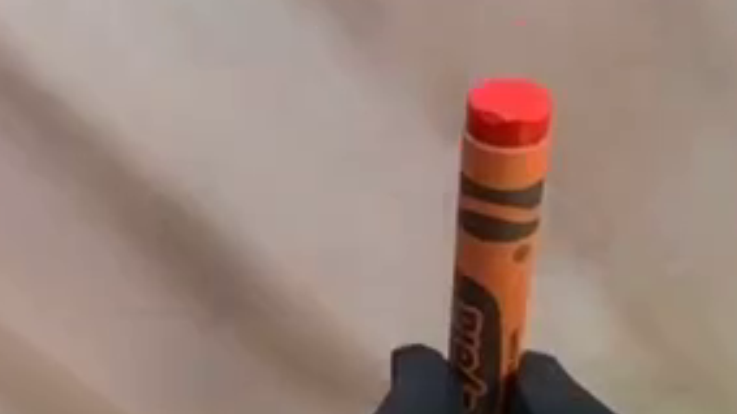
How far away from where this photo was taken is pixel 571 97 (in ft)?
0.377

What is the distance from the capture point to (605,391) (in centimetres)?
13.9

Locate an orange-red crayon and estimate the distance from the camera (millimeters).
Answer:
(498, 220), 88 millimeters

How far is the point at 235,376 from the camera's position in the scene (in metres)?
0.147

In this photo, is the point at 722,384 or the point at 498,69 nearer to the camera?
the point at 498,69

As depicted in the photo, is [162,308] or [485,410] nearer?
[485,410]

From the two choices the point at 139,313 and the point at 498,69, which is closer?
the point at 498,69

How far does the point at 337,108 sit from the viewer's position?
0.120 m

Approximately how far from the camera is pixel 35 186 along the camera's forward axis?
0.133 m

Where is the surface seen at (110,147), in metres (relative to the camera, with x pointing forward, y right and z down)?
(0.128, -0.038, -0.009)

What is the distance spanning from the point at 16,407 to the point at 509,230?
0.111 m

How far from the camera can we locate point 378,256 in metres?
0.131

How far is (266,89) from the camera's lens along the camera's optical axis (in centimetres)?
12.0

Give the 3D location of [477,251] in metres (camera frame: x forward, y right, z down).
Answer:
(0.090, 0.012, 0.005)

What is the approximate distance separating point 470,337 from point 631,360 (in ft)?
0.174

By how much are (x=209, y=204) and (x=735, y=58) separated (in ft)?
0.256

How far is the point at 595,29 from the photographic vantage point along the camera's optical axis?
110 mm
